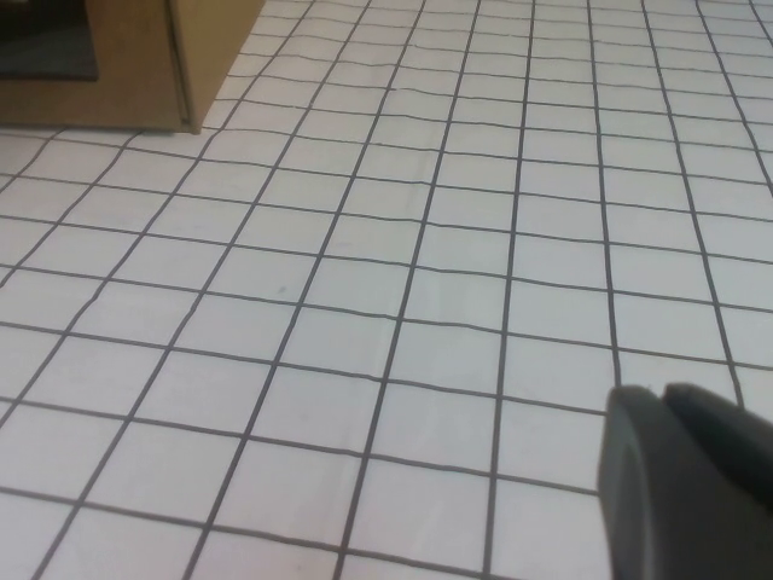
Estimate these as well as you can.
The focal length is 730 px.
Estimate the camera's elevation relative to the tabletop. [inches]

8.9 inches

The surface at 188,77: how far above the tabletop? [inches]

1.5 inches

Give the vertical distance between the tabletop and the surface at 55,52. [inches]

2.0 inches

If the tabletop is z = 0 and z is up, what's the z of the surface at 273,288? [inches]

0.0 inches

